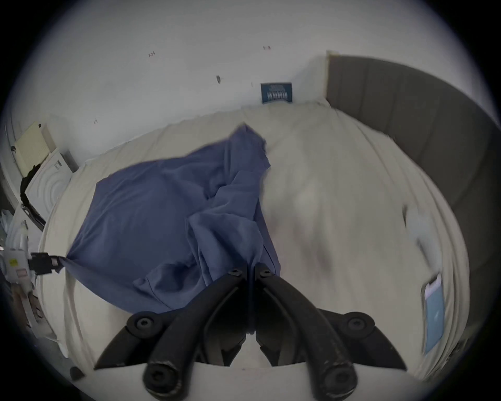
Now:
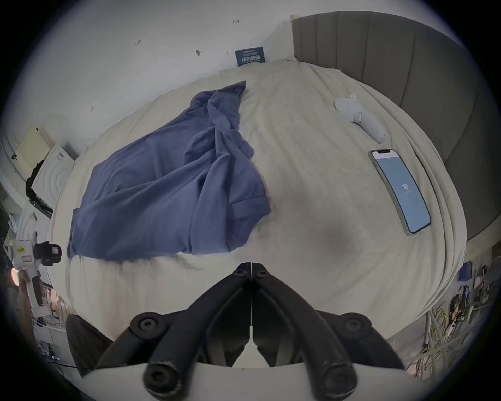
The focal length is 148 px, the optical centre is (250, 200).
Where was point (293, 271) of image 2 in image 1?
out of view
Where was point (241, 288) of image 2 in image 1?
on the gripper
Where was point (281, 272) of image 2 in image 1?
out of view
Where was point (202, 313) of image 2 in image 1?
on the gripper
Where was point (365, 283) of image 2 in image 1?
out of view
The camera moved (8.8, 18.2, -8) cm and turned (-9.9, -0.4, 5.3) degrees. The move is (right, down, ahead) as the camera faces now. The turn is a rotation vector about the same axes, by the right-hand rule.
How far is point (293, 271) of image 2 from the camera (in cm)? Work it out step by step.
Match in image 1: out of view, so can't triangulate
Depth ≈ 13.6 cm
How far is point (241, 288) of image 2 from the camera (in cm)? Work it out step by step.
Match in image 1: it moves with the camera, so can't triangulate
Depth ≈ 7.8 cm
